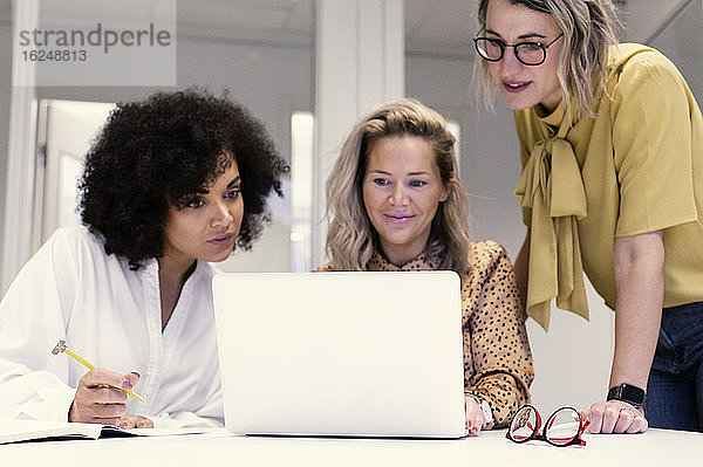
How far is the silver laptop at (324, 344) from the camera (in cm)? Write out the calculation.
Endpoints: (217, 355), (462, 352)
Real size ≈ 31.4 cm
Size in pixels = √((462 - 217)² + (355 - 352)²) = 245 px
Focal length ≈ 760 px
Depth = focal length × real size / size in pixels = 760 × 31.4 / 245 = 97.4 cm
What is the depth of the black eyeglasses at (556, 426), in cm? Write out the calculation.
Endpoints: (510, 423), (588, 426)
Real size ≈ 10.6 cm
Size in pixels = √((588 - 510)² + (426 - 423)²) = 78 px
Depth = focal length × real size / size in pixels = 760 × 10.6 / 78 = 103.3 cm
